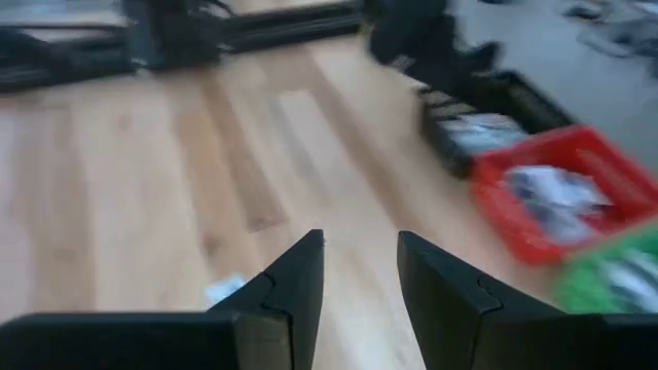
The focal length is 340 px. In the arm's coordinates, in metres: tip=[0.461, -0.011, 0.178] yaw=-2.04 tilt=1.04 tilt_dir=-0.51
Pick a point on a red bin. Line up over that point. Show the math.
Red bin: at (570, 148)
Spot straight below the gripper: (328, 363)
Gap right in the picture ~ 0.264 m
Gap up in the picture ~ 0.210 m
Picture right, in the arm's axes = (cos(yaw), sin(yaw)) = (cos(-2.04), sin(-2.04)) = (-0.452, -0.892)
Picture up, in the arm's axes = (-sin(yaw), cos(yaw)) = (0.892, -0.452)
Move = gap right * picture right + gap up * picture up = 0.264 * (-0.452, -0.892) + 0.210 * (0.892, -0.452) = (0.068, -0.330) m
Target = tip + move = (0.461, -0.011) + (0.068, -0.330) = (0.529, -0.341) m
Length of the move = sqrt(0.068**2 + (-0.330)**2) = 0.337 m
Lined up already (within 0.02 m)? 0.337 >= 0.02, so no
